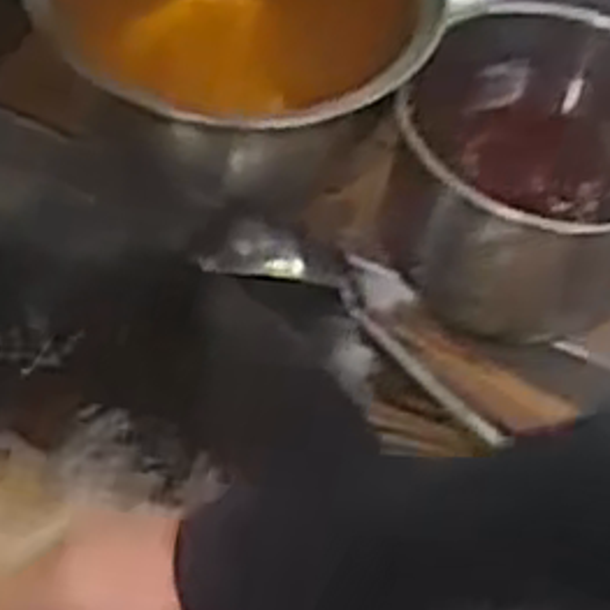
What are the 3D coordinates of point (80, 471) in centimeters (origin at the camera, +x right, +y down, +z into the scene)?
(-12.6, 9.3, 84.6)

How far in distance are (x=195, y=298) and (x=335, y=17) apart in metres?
0.301

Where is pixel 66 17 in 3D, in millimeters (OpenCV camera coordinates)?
(-159, -190, 1023)

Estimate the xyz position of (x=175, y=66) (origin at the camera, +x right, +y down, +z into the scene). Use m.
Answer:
(-0.092, -0.168, 1.092)

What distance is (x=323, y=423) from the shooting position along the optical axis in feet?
3.086

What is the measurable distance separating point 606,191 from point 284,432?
0.256 metres

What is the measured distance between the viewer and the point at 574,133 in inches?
39.57

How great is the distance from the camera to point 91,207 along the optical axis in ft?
3.654

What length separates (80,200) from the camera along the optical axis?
1.105 m

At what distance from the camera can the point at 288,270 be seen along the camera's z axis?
3.099 feet

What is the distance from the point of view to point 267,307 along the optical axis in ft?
3.003

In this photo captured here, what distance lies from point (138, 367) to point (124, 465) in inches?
2.39

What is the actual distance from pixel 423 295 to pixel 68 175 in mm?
277

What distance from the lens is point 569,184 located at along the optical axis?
3.253 feet

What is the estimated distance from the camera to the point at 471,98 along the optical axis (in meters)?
1.034

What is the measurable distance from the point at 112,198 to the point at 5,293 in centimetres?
25.2

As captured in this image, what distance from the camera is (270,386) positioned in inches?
36.31
